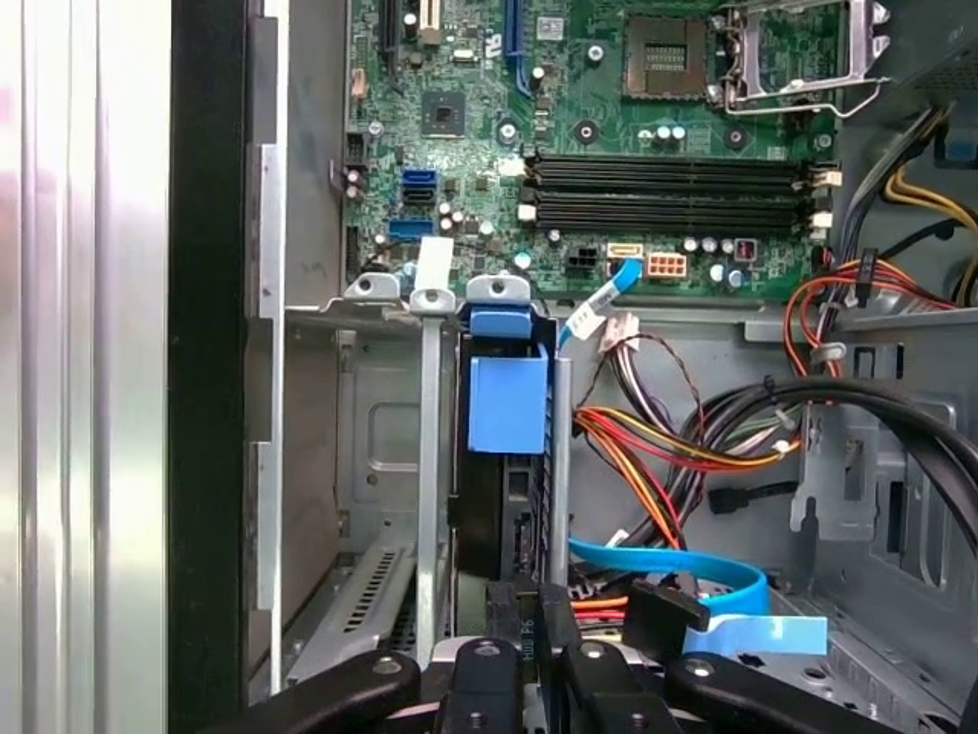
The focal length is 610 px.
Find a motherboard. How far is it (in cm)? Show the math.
Position in the image: (561, 136)
Endpoints: (346, 145), (832, 152)
Span in the image = sqrt((832 - 346)^2 + (152 - 145)^2) = 486 px
True span ≈ 24.3 cm
Depth = focal length * true span / span in the image = 610 * 24.3 / 486 = 30.5 cm
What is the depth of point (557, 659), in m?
0.114
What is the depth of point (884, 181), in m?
0.286
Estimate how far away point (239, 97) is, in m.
0.148
